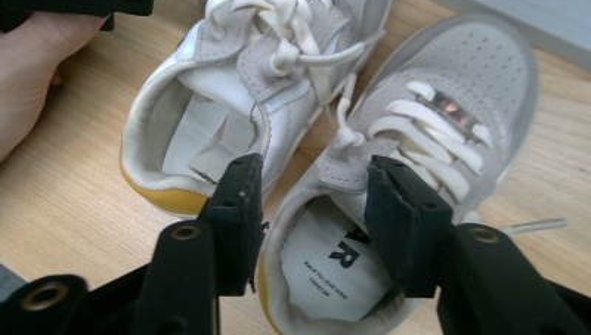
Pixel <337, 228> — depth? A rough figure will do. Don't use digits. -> One hundred forty-five millimetres.
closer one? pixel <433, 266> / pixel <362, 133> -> Pixel <433, 266>.
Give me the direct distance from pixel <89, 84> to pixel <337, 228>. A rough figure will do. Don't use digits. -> One hundred sixty-five millimetres.
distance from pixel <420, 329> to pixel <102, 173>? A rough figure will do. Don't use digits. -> One hundred eighty-nine millimetres.
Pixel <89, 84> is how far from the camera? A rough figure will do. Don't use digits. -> One hundred eighty-six millimetres.
